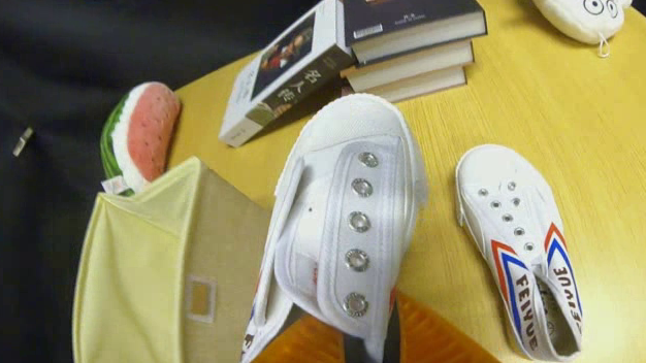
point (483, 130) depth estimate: 371 millimeters
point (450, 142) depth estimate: 384 millimeters
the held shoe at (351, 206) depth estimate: 129 millimeters
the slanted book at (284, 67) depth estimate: 456 millimeters
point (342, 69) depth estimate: 409 millimeters
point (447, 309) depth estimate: 289 millimeters
